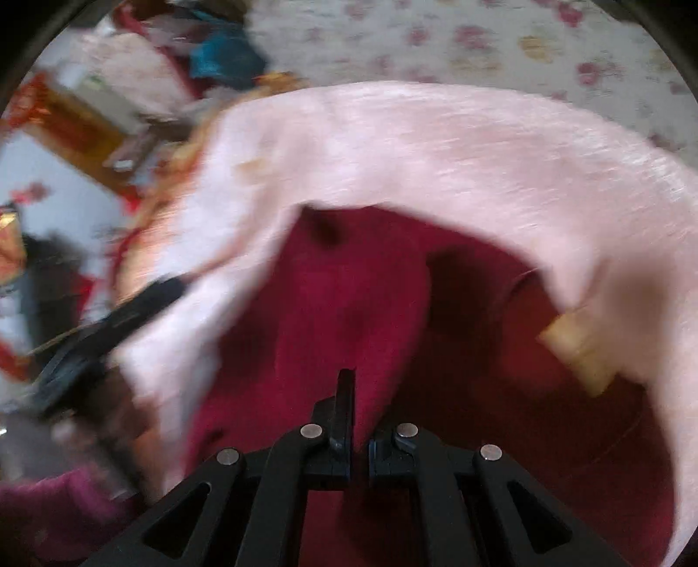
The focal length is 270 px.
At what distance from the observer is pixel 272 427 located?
158 millimetres

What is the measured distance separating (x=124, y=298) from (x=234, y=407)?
0.363m

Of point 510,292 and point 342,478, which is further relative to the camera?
point 510,292

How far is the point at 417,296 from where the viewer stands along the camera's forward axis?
4.65 inches

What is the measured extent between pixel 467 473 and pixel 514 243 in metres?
0.140

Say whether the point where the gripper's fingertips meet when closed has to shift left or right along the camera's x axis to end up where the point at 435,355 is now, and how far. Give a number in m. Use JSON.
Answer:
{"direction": "right", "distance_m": 0.041}

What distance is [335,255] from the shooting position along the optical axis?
16.1cm

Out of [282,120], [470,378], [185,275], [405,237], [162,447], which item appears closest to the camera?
[470,378]

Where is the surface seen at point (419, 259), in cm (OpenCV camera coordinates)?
(3.5, -2.5, 13.3)

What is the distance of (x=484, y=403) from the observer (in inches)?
4.27

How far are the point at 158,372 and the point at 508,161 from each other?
42.1 centimetres

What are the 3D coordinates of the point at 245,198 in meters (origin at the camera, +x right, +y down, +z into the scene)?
(-0.129, -0.135, 0.292)

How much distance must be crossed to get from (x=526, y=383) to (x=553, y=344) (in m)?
0.025

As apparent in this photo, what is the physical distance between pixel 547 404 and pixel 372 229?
0.141 m

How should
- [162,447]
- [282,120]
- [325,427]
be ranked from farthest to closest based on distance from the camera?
[282,120] → [162,447] → [325,427]

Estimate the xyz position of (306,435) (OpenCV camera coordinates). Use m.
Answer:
(-0.013, 0.038, 0.073)

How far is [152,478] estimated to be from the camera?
0.215 metres

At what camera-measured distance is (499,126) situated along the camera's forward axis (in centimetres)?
11.8

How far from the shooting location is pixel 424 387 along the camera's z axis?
123 mm

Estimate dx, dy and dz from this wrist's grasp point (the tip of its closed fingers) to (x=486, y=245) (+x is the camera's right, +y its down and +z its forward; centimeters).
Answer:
(7.6, -7.3, 0.8)

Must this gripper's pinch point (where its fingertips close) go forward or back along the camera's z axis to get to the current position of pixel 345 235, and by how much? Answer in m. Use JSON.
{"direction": "forward", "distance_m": 0.041}

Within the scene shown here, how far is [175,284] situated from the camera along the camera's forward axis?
0.187 m

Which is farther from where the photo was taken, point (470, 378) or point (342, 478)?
point (470, 378)

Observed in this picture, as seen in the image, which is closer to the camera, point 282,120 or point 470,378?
point 470,378

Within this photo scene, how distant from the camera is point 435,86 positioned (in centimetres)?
14.0

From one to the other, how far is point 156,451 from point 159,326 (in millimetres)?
195

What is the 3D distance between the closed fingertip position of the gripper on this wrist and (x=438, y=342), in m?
0.047
